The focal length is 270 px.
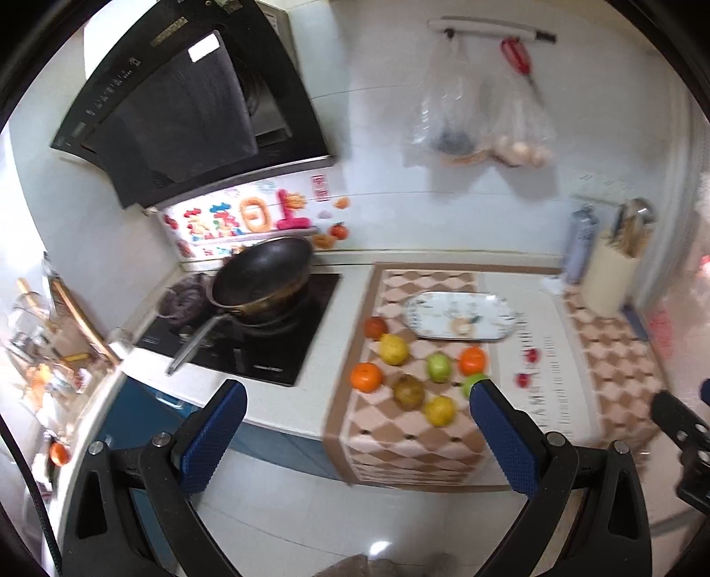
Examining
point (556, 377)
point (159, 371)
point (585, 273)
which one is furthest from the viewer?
point (159, 371)

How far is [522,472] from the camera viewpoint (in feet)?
0.206

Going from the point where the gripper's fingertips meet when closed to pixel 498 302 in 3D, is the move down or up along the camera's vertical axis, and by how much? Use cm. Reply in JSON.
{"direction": "up", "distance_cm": 3.1}

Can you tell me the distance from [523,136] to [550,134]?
7.5 centimetres

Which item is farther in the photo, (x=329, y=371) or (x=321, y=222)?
(x=321, y=222)

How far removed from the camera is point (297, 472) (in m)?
1.081

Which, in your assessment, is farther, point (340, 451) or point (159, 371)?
point (159, 371)

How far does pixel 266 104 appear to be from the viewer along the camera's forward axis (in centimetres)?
47.4

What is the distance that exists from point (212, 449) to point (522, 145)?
0.668 meters

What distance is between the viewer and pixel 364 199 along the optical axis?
724mm

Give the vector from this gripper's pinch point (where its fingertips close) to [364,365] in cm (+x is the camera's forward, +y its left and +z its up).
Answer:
(39.4, -1.5, -9.0)

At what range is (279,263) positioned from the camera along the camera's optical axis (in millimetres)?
766

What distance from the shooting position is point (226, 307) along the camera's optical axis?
560 millimetres

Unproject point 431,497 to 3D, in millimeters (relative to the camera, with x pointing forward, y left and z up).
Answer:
(905, -320, -832)

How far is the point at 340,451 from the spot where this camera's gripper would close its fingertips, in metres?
0.430

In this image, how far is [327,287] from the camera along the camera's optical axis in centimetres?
79.5

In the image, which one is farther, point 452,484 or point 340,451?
point 452,484

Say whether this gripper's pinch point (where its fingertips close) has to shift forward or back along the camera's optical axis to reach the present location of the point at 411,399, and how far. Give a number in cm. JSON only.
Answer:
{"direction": "forward", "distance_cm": 31.8}

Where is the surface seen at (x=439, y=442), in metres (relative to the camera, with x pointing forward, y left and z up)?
(0.417, -0.146, -0.248)

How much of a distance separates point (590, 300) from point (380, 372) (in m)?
0.604

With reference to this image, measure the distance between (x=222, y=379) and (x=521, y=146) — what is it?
0.884m

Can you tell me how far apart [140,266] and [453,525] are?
1.674 metres

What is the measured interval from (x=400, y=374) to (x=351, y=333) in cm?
16.9

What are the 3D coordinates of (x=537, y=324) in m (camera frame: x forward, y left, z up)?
(0.564, -0.446, -0.057)

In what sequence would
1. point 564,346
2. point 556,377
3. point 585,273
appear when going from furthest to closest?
point 585,273
point 564,346
point 556,377

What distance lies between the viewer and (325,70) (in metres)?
0.484

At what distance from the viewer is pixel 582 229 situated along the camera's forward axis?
20.76 inches
